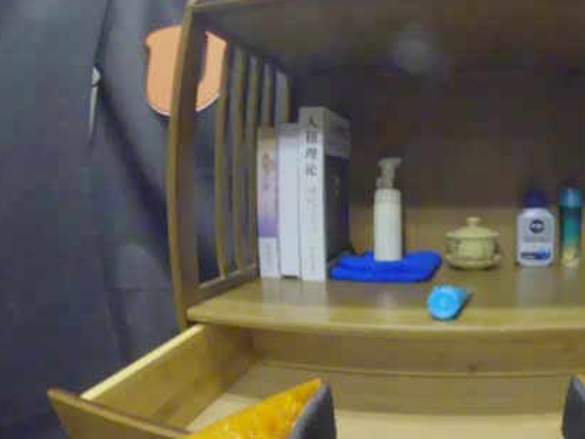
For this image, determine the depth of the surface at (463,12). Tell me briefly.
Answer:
Relative to the camera, the surface at (463,12) sits at a depth of 44.4 cm.
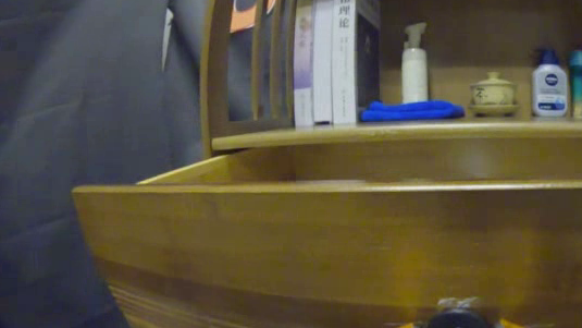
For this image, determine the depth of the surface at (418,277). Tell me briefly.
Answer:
Relative to the camera, the surface at (418,277) sits at a depth of 12.8 cm.
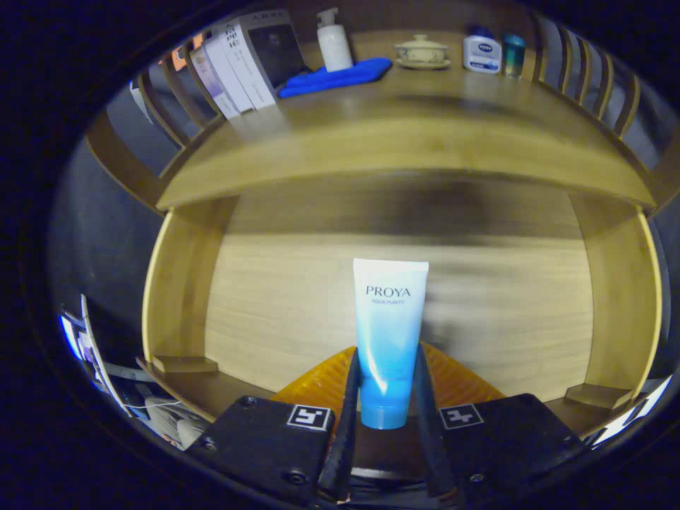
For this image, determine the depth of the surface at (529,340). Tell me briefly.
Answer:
Relative to the camera, the surface at (529,340) sits at a depth of 14.0 cm.
